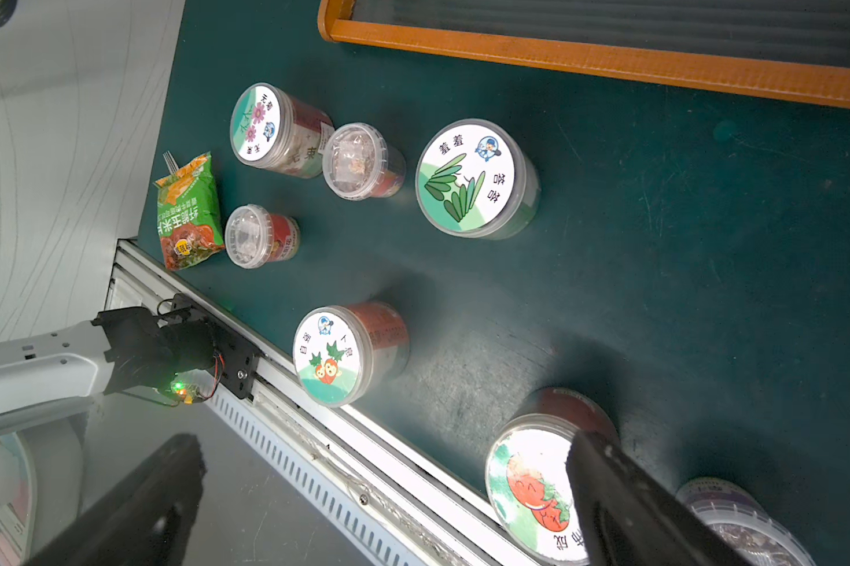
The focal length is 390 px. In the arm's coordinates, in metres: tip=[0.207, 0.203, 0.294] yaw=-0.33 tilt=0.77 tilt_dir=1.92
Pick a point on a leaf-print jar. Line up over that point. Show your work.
Leaf-print jar: at (475, 174)
Going straight down, the gripper lands at: (553, 336)
Error right in the image ≈ -0.037 m
Error up in the image ≈ 0.118 m
Image right, in the arm's axes = (cos(yaw), sin(yaw)) = (cos(-0.33), sin(-0.33)) = (0.946, -0.324)
Image up, in the arm's axes = (-sin(yaw), cos(yaw)) = (0.324, 0.946)
Move = error right × image right + error up × image up = -0.037 × (0.946, -0.324) + 0.118 × (0.324, 0.946) = (0.003, 0.124) m
Target = tip + move = (0.207, 0.203) + (0.003, 0.124) = (0.210, 0.327) m
Length of the move = √(0.003² + 0.124²) = 0.124 m
Lined up already (within 0.02 m)? 0.124 ≥ 0.02, so no
